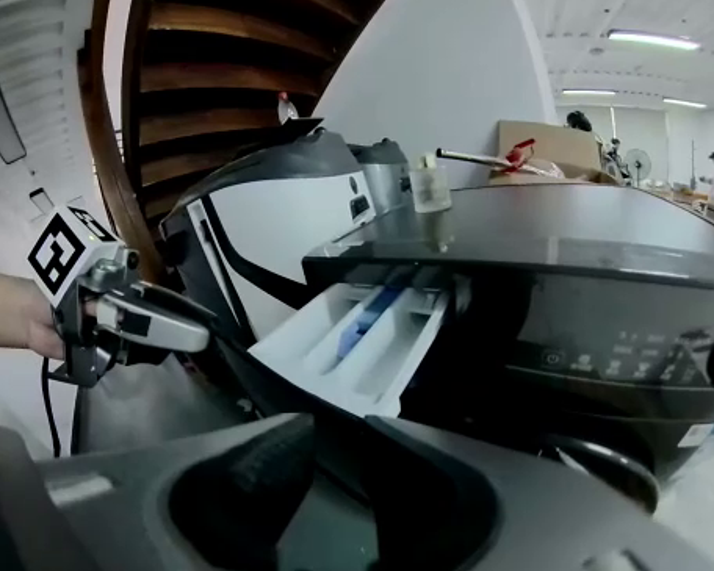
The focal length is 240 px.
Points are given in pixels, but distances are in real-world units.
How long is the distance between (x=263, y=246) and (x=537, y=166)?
977 mm

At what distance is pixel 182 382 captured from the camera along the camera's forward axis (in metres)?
1.482

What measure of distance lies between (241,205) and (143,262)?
1089 millimetres

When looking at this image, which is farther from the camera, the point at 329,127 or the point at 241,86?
the point at 329,127

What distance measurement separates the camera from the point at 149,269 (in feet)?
3.538

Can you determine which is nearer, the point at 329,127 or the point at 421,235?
the point at 421,235

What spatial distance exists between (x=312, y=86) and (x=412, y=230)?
175.5 cm

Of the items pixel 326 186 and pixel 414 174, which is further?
pixel 326 186

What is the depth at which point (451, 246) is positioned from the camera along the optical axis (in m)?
0.215

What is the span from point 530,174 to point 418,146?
90.0 cm

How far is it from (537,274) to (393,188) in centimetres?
111.3

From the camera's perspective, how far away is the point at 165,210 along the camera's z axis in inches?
50.21

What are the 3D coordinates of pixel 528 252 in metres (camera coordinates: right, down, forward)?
(0.136, -0.027, 0.167)

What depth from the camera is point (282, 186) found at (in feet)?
1.615

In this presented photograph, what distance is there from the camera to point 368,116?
1432 mm

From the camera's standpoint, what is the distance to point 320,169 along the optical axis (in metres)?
0.540

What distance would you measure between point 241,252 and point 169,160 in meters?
1.184

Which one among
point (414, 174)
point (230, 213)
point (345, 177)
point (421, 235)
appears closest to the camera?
point (421, 235)

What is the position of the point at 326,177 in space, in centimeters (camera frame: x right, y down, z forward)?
(-7.3, -26.9, 55.5)

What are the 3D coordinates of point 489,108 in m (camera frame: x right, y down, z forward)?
(0.786, -1.037, 1.122)

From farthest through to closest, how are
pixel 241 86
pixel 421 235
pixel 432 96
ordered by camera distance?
pixel 432 96 → pixel 241 86 → pixel 421 235

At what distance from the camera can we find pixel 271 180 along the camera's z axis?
1.583 ft

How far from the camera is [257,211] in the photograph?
0.514m
